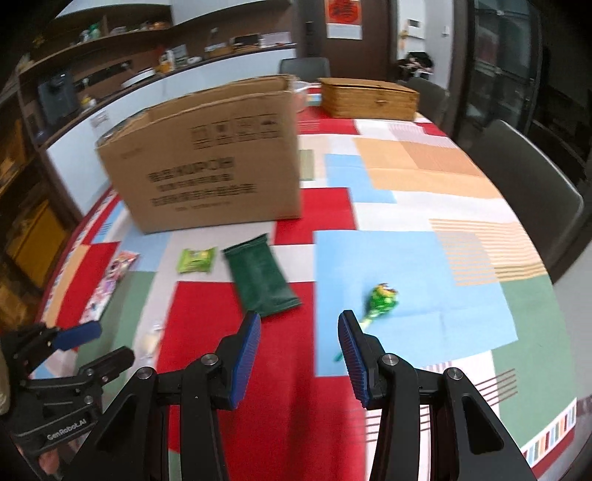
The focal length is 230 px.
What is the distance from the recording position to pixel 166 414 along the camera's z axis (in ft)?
0.20

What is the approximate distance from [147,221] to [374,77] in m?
2.59

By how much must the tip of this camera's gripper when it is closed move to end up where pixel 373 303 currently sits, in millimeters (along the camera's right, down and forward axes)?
(61, 5, 54)

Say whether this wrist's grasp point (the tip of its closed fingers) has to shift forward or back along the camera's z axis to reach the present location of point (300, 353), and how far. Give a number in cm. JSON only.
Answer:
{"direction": "forward", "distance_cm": 4.6}

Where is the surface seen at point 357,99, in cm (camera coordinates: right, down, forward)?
(14.4, -38.7, 45.8)

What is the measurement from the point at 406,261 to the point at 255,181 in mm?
178

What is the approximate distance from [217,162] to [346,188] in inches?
7.12

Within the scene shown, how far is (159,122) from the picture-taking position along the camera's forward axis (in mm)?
155

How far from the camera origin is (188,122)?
0.16 meters

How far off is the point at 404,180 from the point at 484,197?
0.520ft

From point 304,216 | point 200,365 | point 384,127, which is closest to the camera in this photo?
point 200,365

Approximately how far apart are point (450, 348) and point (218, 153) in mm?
281

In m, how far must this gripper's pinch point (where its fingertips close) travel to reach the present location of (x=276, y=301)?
0.07

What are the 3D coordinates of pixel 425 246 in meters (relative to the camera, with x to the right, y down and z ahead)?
(0.144, -0.009, 0.234)

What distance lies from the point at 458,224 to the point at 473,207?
0.221 feet

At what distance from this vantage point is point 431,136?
17.18 inches

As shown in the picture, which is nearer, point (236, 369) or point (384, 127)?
point (236, 369)

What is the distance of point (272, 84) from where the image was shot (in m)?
0.25

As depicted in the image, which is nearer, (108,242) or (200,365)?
(200,365)

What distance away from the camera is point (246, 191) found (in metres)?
0.23

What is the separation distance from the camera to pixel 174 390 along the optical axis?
63mm

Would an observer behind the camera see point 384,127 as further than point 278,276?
Yes

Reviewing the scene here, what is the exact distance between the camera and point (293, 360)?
0.563ft

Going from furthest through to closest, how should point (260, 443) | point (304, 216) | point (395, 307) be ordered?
point (304, 216)
point (395, 307)
point (260, 443)

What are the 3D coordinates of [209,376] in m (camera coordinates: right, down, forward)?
(-0.032, 0.044, 0.069)

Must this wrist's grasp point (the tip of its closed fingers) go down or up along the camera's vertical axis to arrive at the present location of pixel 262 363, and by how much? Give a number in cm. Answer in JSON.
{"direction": "down", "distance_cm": 5.2}

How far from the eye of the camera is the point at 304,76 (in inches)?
51.00
